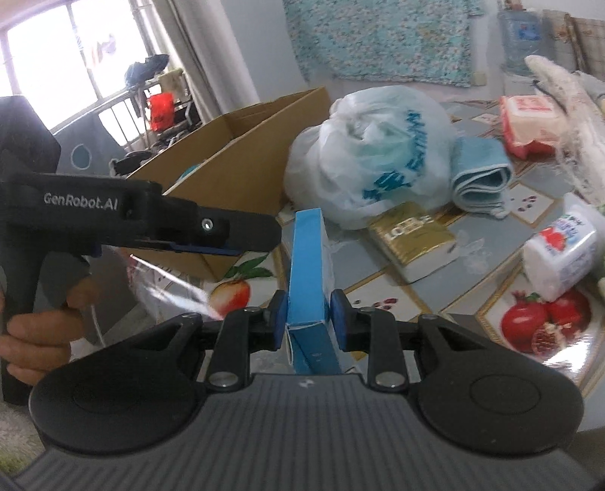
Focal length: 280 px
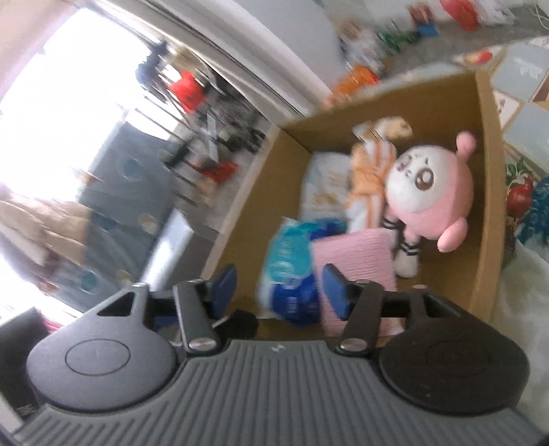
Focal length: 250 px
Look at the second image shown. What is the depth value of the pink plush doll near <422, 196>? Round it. Roughly 20 centimetres.
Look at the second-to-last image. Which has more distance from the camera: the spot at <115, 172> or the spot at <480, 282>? The spot at <115, 172> is more distant.
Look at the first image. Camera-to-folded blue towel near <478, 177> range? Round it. It's roughly 24 centimetres from the lens.
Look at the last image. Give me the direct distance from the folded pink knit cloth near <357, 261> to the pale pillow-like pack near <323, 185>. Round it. Estimated: 14 centimetres.
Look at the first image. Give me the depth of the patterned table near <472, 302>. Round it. 17 centimetres, roughly.
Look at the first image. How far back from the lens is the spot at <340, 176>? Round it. Roughly 28 centimetres from the viewpoint.
